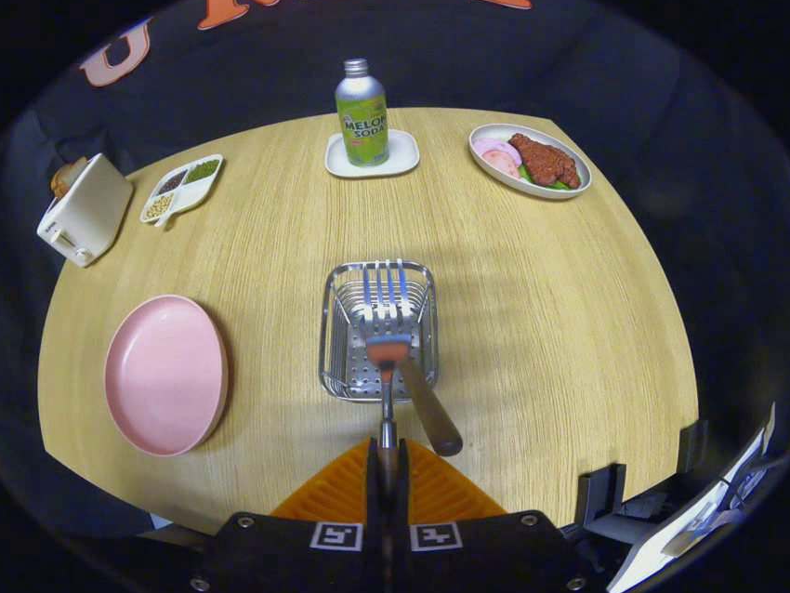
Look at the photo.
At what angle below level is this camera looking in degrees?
66

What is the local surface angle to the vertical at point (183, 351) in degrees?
87

